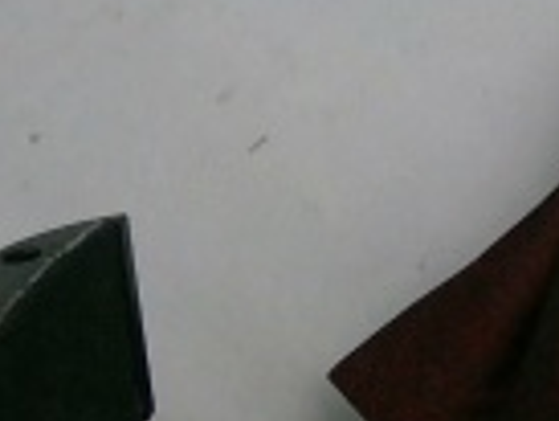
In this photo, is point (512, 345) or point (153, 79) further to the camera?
point (153, 79)

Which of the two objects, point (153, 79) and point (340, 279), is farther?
point (153, 79)

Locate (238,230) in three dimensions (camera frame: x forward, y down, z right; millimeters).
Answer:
(171, 4, -7)

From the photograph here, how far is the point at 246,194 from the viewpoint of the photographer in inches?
6.92

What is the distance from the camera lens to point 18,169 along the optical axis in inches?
7.33

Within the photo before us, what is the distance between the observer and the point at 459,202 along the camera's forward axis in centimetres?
16.8

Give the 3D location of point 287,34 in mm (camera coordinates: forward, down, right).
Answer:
(197, -38, 2)

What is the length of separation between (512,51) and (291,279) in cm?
7.1

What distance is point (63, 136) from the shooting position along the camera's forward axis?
18.9cm

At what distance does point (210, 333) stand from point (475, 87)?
74mm

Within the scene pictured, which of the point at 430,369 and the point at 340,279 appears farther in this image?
the point at 340,279

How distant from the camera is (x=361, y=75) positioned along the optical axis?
18.8 centimetres

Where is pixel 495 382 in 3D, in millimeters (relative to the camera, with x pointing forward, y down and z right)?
(128, 26, 32)

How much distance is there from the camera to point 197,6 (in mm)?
205

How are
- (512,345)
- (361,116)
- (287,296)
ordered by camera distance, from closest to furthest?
(512,345) < (287,296) < (361,116)

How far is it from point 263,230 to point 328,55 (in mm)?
45

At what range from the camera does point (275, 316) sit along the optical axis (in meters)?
0.160

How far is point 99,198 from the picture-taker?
0.591ft

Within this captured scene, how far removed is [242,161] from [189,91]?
0.072 feet

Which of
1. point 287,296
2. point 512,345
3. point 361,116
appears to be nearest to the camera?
point 512,345

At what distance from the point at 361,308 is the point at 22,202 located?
6.9cm

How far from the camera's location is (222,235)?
172 mm
